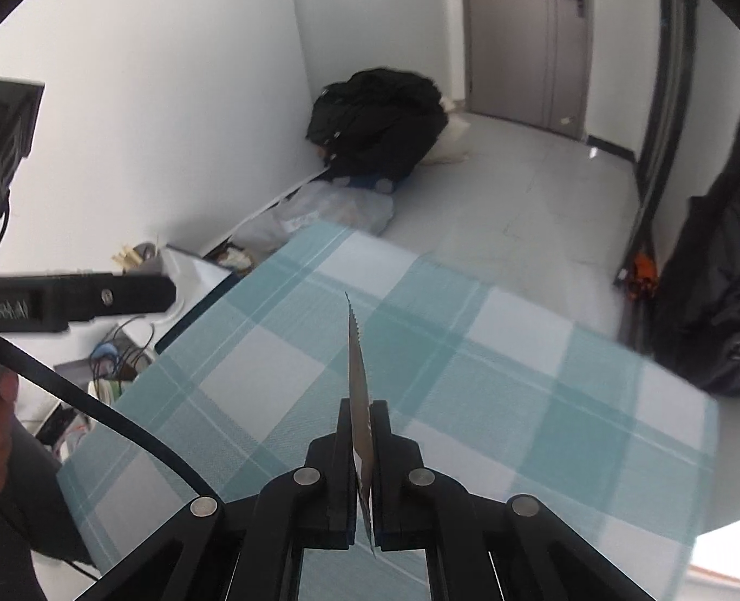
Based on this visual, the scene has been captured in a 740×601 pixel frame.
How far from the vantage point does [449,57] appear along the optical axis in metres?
1.78

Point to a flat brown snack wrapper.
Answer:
(357,369)

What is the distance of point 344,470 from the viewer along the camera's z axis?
0.08m

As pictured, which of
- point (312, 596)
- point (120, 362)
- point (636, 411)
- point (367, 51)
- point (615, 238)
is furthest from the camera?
point (367, 51)

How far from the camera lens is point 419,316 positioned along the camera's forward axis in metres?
0.25

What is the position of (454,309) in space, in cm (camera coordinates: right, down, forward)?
(6.6, 0.7, 25.4)

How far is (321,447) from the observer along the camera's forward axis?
0.298 feet

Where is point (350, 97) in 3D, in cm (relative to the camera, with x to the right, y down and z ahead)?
(-6.0, -66.3, 94.2)

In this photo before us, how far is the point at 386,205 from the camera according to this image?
1.03 metres

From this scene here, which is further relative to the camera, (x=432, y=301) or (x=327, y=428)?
(x=432, y=301)

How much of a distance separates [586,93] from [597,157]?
0.45 metres

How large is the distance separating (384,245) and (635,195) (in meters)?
1.67

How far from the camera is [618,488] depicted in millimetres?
141

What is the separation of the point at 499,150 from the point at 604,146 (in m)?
0.89

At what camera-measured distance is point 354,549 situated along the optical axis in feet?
0.48

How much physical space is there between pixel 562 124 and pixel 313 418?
93.45 inches

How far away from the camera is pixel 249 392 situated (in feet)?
0.73

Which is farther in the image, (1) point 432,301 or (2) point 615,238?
(2) point 615,238
